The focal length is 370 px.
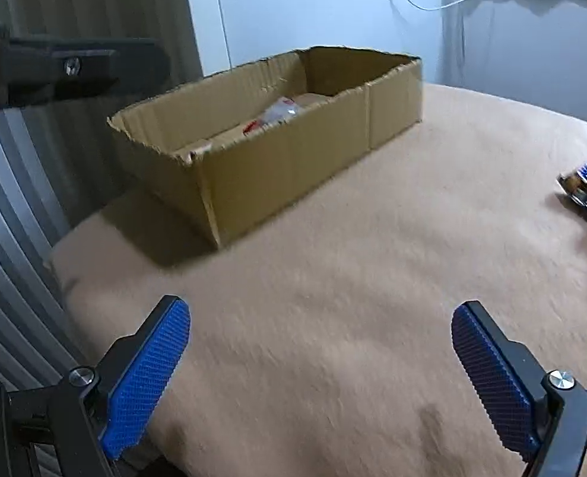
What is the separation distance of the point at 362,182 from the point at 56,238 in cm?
40.1

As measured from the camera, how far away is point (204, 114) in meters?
0.348

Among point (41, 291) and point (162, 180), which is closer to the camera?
point (162, 180)

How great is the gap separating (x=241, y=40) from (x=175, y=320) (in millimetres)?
349

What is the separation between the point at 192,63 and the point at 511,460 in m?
0.403

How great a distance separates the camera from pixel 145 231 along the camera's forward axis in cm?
25.2

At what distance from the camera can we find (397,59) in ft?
1.058

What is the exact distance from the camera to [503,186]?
0.232 meters

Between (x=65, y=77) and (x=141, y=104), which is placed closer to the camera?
(x=65, y=77)

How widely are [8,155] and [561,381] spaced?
49.6 cm

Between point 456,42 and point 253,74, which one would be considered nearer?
point 253,74

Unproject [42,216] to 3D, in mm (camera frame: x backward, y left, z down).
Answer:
(-389, 324, -19)

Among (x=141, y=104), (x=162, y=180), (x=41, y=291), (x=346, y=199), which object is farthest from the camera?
(x=41, y=291)

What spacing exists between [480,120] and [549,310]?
243 millimetres

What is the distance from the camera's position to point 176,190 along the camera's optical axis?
0.706 feet

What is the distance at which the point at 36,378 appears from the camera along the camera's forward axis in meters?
0.440

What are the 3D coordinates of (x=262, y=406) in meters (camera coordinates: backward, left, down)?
(-0.140, 0.014, 0.070)

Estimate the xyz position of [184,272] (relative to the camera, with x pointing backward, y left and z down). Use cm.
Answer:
(-21.1, 6.5, 2.1)

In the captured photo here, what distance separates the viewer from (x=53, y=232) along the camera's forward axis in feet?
1.338

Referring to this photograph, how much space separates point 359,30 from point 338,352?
50.6 cm

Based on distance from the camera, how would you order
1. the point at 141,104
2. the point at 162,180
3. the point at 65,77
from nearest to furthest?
the point at 65,77 → the point at 162,180 → the point at 141,104

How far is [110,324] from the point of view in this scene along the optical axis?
0.608 ft

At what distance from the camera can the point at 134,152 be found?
0.791 feet
